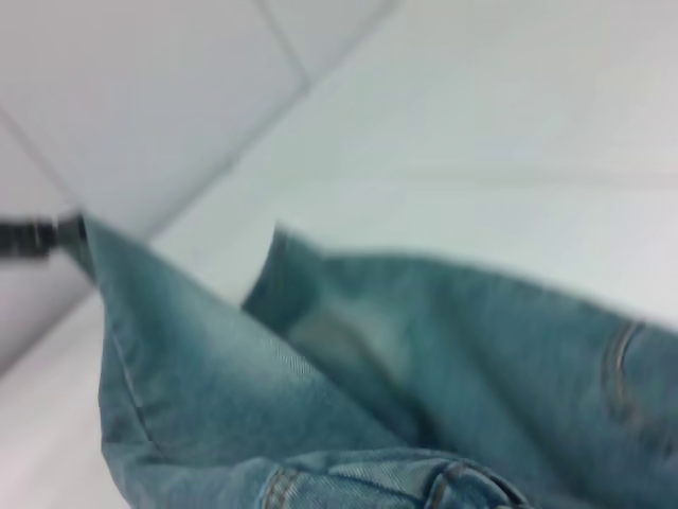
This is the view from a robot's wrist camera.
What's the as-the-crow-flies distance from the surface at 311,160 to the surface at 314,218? Straight-line distance, the surface at 311,160 to the surface at 314,218: 16.4 cm.
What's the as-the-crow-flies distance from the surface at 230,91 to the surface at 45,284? Straight-line distance, the surface at 230,91 to the surface at 45,284: 37.8 cm.
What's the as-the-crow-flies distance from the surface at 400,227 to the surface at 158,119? Straight-line distance, the surface at 400,227 to the surface at 158,119: 47.0 cm.
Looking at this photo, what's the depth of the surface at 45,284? The estimated depth of the surface at 45,284 from the camera is 85.9 cm.
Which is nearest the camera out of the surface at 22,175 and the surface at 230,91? Between the surface at 22,175 and the surface at 230,91, the one closer to the camera is the surface at 22,175.
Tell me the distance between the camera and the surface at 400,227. The photo places the surface at 400,227 at a depth of 60.0 cm.
